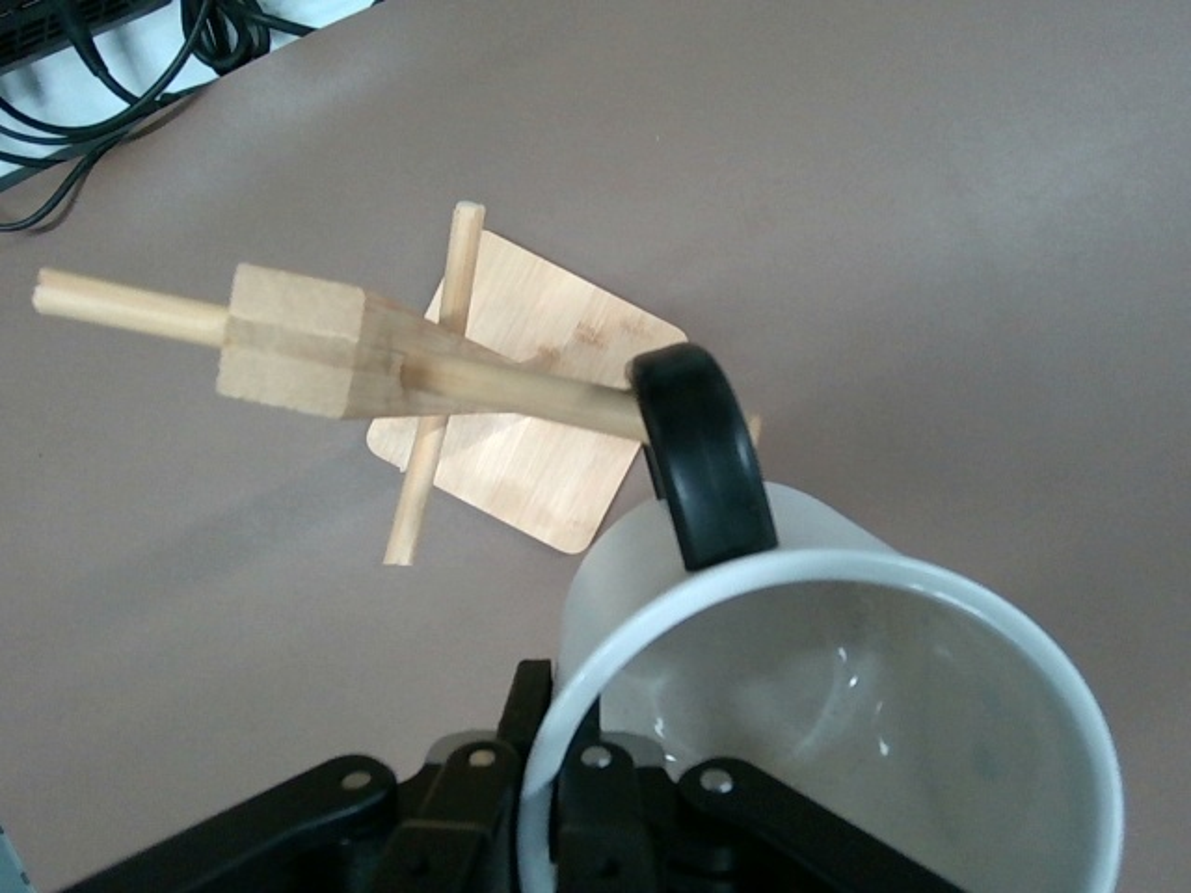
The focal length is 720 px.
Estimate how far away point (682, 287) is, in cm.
46.5
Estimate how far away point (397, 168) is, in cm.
46.6
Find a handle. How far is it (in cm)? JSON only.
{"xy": [700, 454], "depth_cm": 11.8}
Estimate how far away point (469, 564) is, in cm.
47.9
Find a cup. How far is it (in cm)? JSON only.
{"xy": [808, 652], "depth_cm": 19.2}
